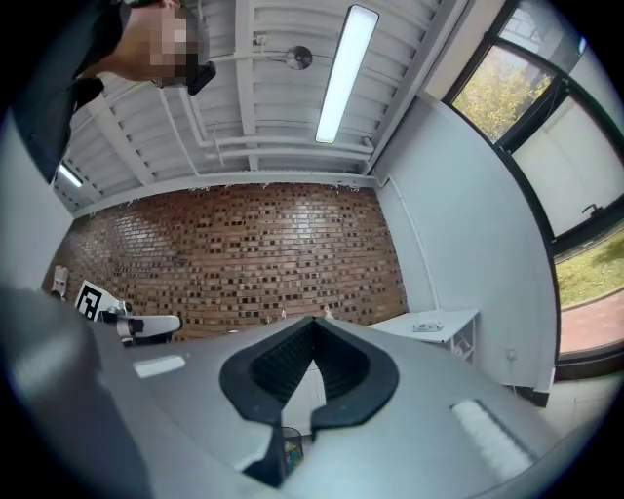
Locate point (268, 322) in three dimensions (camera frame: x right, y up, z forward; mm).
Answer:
(-423, -673, 1156)

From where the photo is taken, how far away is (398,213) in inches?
62.31

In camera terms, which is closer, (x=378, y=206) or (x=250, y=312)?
(x=250, y=312)

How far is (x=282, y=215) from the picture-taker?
1.547 metres

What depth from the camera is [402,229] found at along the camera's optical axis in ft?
5.071

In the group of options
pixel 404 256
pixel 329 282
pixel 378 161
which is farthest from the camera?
pixel 378 161

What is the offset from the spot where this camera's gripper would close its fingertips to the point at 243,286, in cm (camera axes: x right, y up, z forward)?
(-66.1, -32.2, 111.4)

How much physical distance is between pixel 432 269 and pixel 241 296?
1.763m

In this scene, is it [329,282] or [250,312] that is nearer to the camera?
[250,312]

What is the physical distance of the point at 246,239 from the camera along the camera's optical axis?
137.9cm

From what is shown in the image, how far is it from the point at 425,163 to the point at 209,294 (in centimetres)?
236.2

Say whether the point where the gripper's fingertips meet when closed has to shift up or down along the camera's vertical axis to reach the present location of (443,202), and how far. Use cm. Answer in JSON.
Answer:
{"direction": "up", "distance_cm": 41.5}

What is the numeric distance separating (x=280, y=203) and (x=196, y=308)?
136.0 cm

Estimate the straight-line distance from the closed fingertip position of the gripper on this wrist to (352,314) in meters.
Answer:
1.398

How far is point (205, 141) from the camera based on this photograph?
3.674 ft

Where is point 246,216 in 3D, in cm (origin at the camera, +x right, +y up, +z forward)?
(-75.8, 29.5, 146.5)

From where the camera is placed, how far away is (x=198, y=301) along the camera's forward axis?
1077 mm

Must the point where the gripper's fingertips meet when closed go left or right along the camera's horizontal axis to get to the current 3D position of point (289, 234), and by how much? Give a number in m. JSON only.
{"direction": "left", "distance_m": 0.283}

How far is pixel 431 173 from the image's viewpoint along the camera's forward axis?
108.0 centimetres

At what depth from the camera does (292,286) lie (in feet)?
4.297

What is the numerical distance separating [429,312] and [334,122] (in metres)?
1.895

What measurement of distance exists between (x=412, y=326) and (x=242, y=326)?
1.375 m

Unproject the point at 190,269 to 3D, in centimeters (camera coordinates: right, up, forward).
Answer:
(-122.3, -24.1, 115.6)

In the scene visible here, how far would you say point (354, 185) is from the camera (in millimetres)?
1931

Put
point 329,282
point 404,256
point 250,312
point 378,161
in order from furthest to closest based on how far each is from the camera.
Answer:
point 378,161
point 404,256
point 329,282
point 250,312

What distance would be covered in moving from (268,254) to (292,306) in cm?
52.9

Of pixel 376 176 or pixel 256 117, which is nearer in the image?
pixel 256 117
